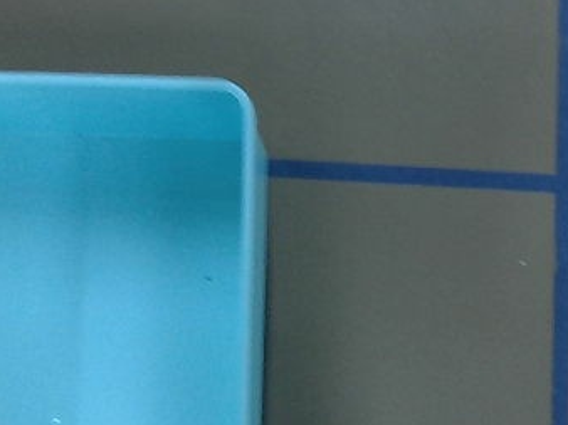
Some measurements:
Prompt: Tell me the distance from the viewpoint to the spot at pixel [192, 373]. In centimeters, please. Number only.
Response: 46.6

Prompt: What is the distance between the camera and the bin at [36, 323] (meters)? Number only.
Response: 0.480

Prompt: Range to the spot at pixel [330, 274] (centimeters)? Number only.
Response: 46.3

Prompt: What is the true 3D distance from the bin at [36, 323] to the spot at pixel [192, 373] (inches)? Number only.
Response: 3.8

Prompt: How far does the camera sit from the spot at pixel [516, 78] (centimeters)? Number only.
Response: 46.4

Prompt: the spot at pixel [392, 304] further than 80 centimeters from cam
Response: no

